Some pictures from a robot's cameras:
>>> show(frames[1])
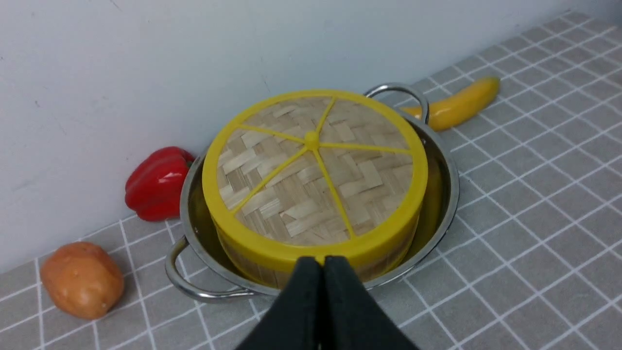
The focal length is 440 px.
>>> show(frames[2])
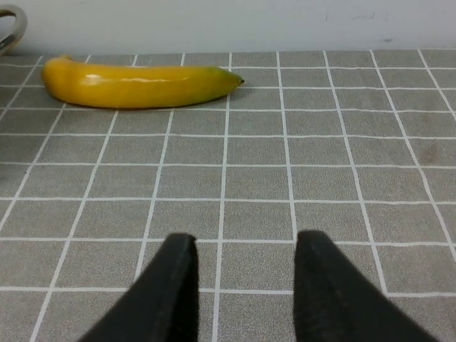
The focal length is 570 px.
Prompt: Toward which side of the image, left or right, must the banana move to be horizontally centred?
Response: right

